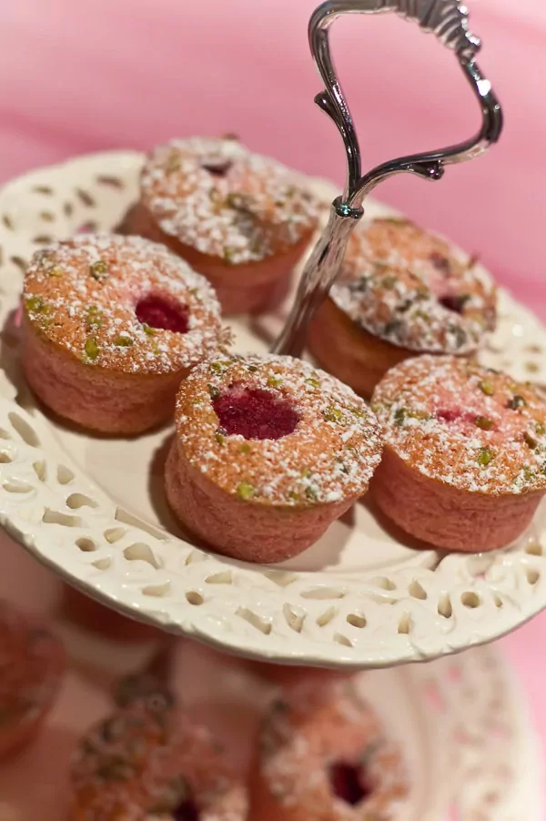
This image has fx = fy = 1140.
camera range to the spot at <15, 354> (centimeters): 37
nearest pick (the spot at <503, 415>, the spot at <26, 529>): spot at <26, 529>
distance camera to the pink financier cake at <267, 454> (centimeters): 33
the spot at <15, 354> ↔ the pink financier cake at <267, 454> distance (centimeters): 10
